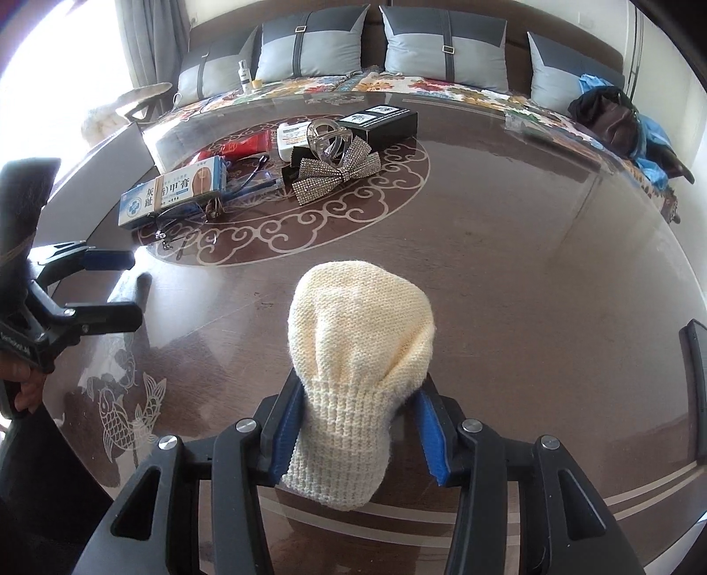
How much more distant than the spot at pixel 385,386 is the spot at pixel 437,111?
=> approx. 10.6 in
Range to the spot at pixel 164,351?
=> approx. 5.8 in
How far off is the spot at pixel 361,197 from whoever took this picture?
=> approx. 8.6 in
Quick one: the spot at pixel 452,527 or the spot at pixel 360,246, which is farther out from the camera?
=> the spot at pixel 360,246
